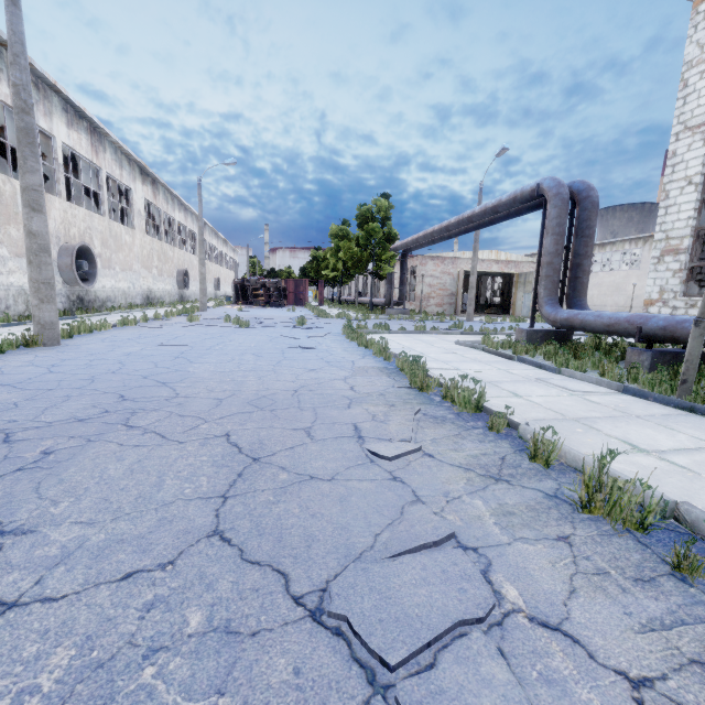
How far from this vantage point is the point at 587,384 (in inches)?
253

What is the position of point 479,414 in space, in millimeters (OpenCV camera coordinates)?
(1668, 816, 4621)

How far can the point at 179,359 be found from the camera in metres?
7.55

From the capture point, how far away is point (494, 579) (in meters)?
1.90

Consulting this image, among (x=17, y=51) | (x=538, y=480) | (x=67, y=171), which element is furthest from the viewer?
(x=67, y=171)

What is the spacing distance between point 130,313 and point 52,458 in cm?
2071

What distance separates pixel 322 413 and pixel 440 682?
3.22 m

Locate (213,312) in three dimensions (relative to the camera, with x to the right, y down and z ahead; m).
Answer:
(-9.69, -2.79, 24.50)

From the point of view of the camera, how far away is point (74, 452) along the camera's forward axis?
3184 millimetres

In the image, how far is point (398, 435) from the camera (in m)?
3.78

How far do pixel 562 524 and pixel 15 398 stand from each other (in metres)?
6.28

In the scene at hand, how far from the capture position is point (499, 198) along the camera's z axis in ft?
43.0

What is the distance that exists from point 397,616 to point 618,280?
1753 inches

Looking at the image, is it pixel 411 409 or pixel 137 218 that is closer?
pixel 411 409

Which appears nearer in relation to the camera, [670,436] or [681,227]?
[670,436]

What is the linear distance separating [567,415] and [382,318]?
19.0 meters

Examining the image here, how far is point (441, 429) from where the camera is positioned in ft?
13.3

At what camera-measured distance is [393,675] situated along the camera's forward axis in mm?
1399

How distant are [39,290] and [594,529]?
11.1 metres

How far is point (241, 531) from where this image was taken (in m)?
2.21

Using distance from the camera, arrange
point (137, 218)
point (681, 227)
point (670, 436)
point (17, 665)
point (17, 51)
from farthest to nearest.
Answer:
point (137, 218) > point (681, 227) > point (17, 51) > point (670, 436) > point (17, 665)

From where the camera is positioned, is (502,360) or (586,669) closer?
(586,669)

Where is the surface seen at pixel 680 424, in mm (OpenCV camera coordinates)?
(4191, 923, 4508)
